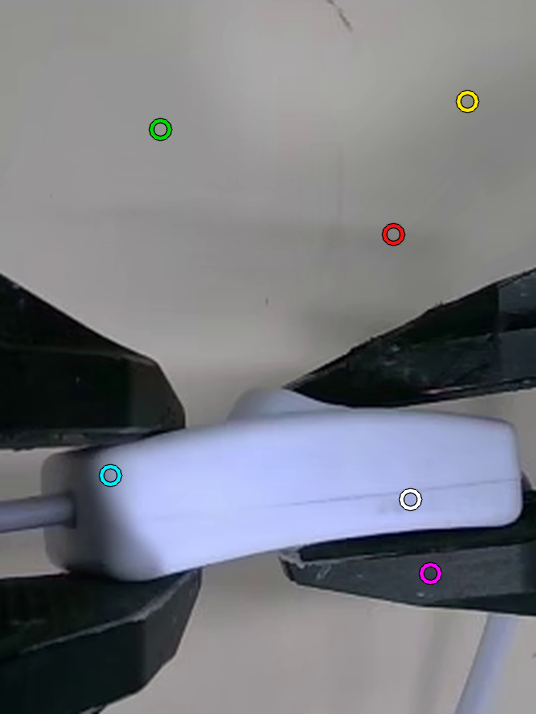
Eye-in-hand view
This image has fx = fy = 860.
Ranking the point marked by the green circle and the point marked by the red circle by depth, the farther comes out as the point marked by the red circle.
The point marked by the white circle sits 0.10 m from the camera.
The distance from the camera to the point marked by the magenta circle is 0.11 m.
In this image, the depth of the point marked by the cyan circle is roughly 0.08 m.
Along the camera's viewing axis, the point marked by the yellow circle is 0.22 m out.
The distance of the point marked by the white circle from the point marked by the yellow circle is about 0.16 m.
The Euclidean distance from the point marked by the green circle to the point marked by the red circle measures 0.06 m.
